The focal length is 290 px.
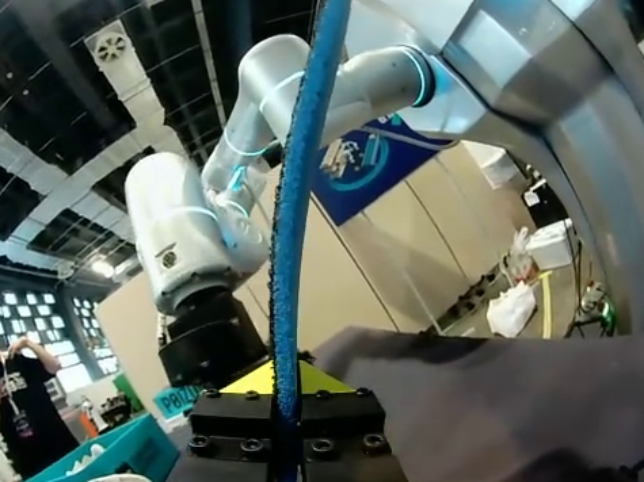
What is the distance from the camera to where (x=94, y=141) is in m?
3.777

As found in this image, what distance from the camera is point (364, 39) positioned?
0.485 m

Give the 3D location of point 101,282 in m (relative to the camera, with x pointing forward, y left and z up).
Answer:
(5.682, 5.613, -1.018)

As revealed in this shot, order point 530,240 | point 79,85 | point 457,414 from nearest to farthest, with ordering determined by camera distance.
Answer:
point 457,414 < point 530,240 < point 79,85

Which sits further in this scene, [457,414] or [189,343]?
[457,414]

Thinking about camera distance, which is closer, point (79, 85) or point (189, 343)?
point (189, 343)

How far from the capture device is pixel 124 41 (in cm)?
256.2

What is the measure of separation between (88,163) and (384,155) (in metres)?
4.985

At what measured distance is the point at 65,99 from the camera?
2730 millimetres

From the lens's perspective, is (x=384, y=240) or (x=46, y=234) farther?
(x=46, y=234)

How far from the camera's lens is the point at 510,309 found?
1452mm

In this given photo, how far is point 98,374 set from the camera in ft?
15.645

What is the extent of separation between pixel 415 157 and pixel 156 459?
1.975 m

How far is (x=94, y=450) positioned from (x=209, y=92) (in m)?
5.849

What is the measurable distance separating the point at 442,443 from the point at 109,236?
25.928ft

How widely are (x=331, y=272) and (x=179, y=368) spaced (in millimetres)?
2041

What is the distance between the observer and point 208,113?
5260 millimetres

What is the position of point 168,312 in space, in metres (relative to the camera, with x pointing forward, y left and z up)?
(0.244, 0.148, -0.069)

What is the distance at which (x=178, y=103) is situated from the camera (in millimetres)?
4525

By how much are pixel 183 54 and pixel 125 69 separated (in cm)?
111.7

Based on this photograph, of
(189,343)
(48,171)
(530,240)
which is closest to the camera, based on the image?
(189,343)

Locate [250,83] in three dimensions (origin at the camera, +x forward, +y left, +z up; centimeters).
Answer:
(37.8, 10.2, 24.2)

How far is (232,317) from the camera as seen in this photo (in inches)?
8.90
